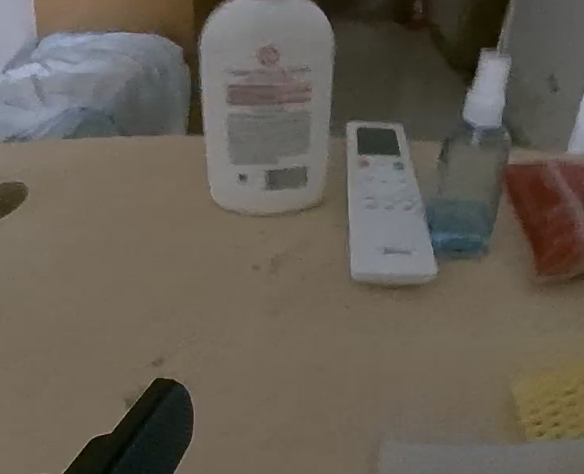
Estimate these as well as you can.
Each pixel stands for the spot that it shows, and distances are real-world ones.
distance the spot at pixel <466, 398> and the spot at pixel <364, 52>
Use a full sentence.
The direct distance between the spot at pixel <466, 398> and the spot at pixel <364, 52> works out to 3.05 m.
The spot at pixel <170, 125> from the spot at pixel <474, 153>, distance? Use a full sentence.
A string stretched from the spot at pixel <170, 125> to the spot at pixel <474, 153> would measure 1.28 m.
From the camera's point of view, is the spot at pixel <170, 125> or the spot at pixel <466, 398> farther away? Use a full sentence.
Between the spot at pixel <466, 398> and the spot at pixel <170, 125>, the one lying at greater depth is the spot at pixel <170, 125>.
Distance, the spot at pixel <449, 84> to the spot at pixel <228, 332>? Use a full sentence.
The estimated distance from the spot at pixel <228, 332> to the spot at pixel <449, 84> is 2.65 m.
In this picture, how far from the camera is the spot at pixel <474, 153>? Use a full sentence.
The range from the camera to the spot at pixel <474, 153> is 0.26 m.
